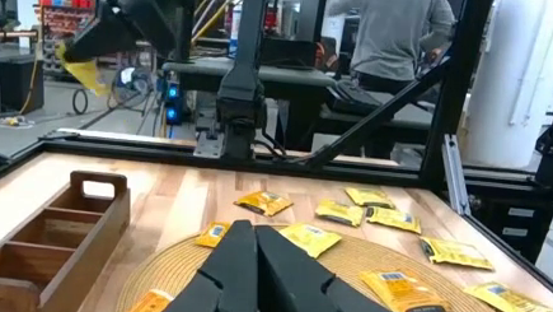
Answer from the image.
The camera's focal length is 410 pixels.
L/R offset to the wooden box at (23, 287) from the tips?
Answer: Left 15.4 centimetres
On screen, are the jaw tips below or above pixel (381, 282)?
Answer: Above
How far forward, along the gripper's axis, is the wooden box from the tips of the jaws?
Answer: Around 15.4 centimetres
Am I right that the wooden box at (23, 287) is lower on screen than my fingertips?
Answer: Yes
